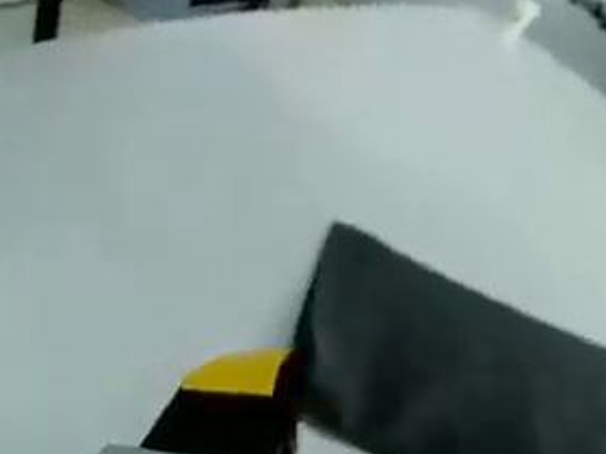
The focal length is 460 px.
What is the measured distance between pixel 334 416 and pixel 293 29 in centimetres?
30.4

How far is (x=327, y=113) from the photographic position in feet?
0.893

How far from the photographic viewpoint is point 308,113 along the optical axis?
263mm

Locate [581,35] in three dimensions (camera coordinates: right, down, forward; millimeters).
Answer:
(1479, -1048, 2025)

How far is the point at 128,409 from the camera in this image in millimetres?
117

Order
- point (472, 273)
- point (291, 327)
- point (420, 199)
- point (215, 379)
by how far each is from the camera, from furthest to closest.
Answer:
point (420, 199) → point (472, 273) → point (291, 327) → point (215, 379)

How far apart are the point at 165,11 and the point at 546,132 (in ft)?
6.229

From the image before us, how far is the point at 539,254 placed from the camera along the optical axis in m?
0.242

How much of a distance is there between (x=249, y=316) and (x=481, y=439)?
90 millimetres

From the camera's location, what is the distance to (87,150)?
0.584ft

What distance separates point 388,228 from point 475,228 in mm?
58

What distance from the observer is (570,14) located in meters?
2.003

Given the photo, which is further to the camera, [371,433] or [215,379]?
[371,433]

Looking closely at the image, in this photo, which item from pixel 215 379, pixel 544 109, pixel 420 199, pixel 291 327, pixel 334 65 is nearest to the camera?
pixel 215 379

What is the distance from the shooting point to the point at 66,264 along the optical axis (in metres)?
0.140

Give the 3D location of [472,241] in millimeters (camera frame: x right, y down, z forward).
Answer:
(88, 8, 230)

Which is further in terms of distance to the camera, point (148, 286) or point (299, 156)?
point (299, 156)

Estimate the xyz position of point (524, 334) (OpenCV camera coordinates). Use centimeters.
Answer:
(9.7, 5.2, 18.8)

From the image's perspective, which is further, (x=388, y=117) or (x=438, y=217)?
(x=388, y=117)

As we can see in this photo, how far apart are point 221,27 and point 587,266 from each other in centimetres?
29.6

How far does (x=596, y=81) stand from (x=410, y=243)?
255.4cm

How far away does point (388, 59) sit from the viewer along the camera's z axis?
1.254 ft

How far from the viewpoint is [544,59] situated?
734mm
